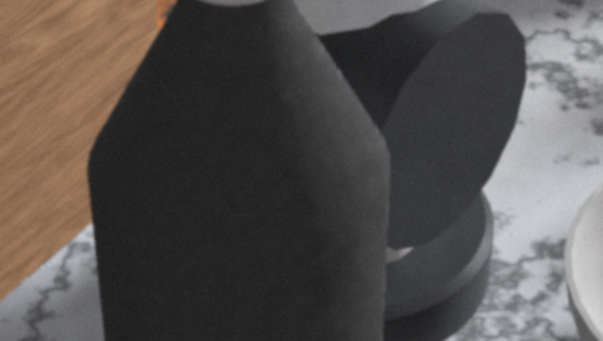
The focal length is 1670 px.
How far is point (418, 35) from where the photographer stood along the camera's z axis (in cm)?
66.4

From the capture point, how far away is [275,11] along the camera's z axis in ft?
1.447

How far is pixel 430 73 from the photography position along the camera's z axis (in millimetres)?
667

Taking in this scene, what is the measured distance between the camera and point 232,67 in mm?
441

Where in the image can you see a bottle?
(241, 282)
